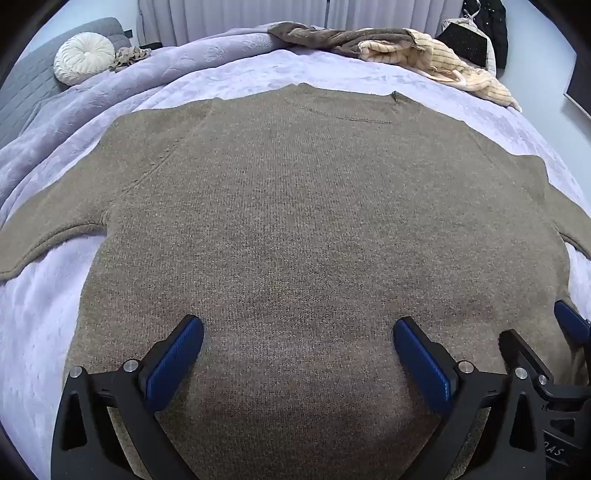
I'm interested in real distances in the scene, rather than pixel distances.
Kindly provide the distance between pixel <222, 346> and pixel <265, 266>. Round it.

Looks like 0.04 m.

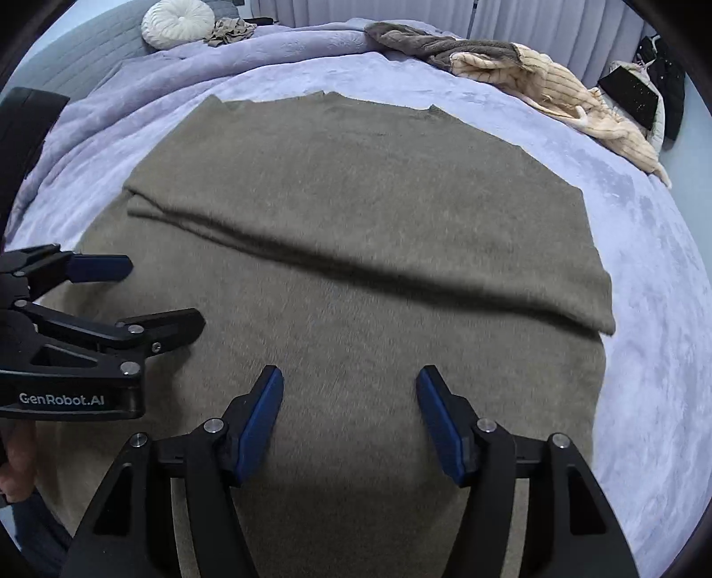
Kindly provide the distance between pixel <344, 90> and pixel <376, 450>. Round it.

Looks like 0.38 m.

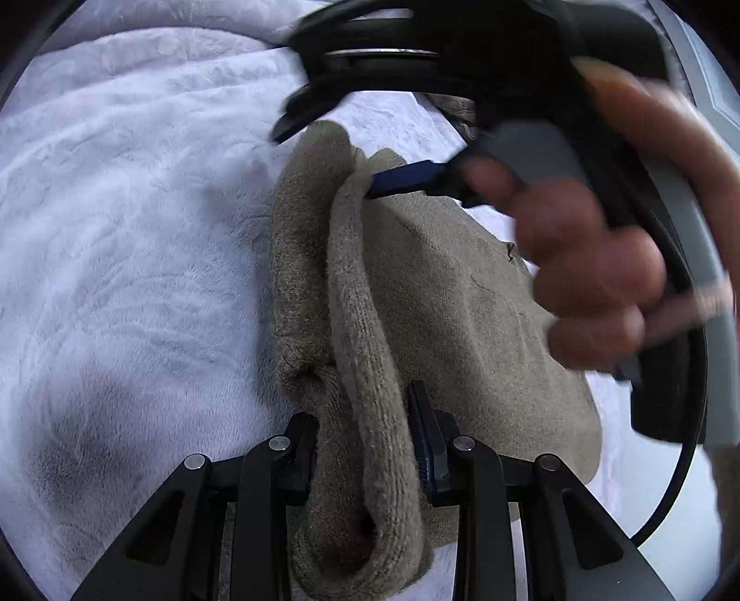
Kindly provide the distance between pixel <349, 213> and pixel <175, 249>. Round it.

Looks like 0.08 m.

